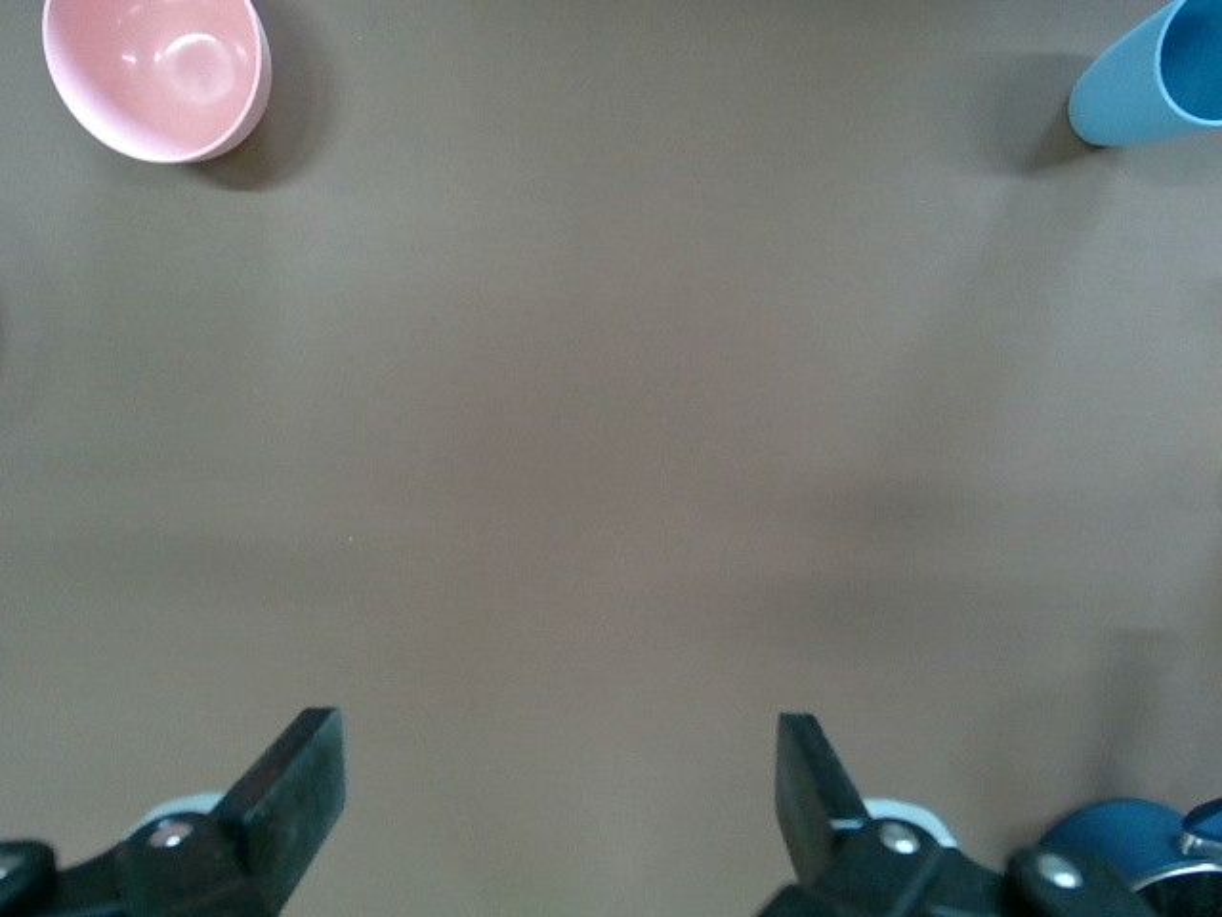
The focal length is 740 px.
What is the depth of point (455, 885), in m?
0.63
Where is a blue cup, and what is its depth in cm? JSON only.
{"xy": [1152, 90], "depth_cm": 42.8}
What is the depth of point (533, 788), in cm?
61.3
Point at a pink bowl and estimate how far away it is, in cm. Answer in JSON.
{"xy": [163, 77], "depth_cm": 50.4}
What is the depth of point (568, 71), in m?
0.51
